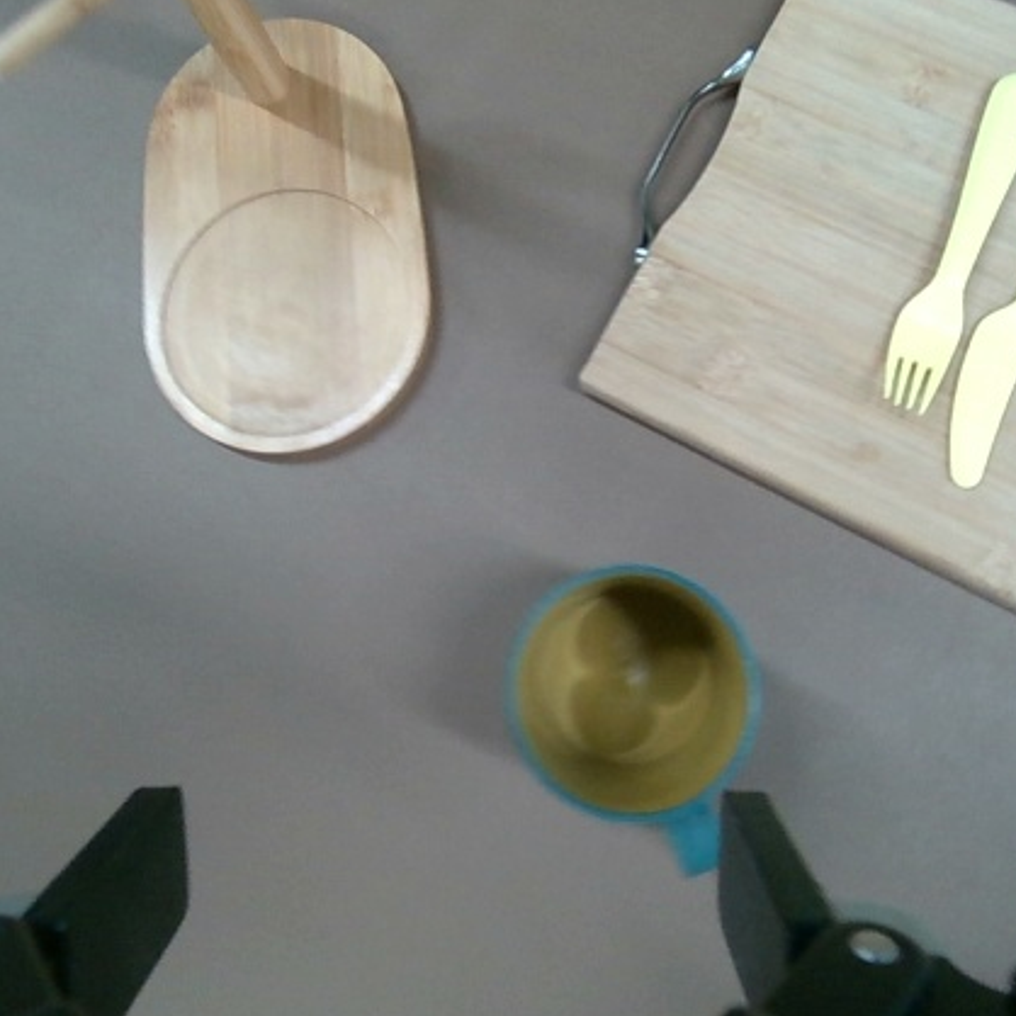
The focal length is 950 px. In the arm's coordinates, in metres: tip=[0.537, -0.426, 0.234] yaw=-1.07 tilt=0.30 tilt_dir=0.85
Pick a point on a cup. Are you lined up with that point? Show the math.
Cup: at (635, 681)
Spot straight below the gripper: (537, 759)
Error right in the picture ~ 0.037 m
Error up in the picture ~ 0.025 m
Picture right, in the arm's axes = (cos(yaw), sin(yaw)) = (cos(-1.07), sin(-1.07)) = (0.480, -0.877)
Picture up, in the arm's axes = (-sin(yaw), cos(yaw)) = (0.877, 0.480)
Move = error right * picture right + error up * picture up = 0.037 * (0.480, -0.877) + 0.025 * (0.877, 0.480) = (0.040, -0.020) m
Goal = tip + move = (0.537, -0.426) + (0.040, -0.020) = (0.577, -0.446) m
Length of the move = sqrt(0.040**2 + (-0.020)**2) = 0.045 m
Lined up (within 0.02 m)? 0.045 >= 0.02, so no
